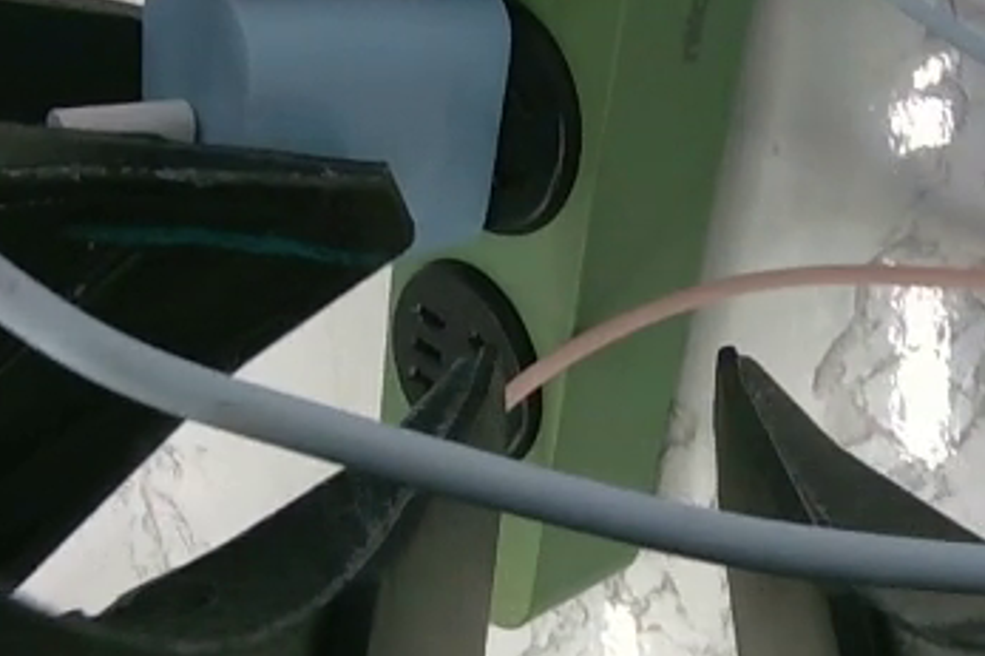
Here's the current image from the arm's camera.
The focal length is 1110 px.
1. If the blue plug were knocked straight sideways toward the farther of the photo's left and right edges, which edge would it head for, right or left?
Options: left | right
right
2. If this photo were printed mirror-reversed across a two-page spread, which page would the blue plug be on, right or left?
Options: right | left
right
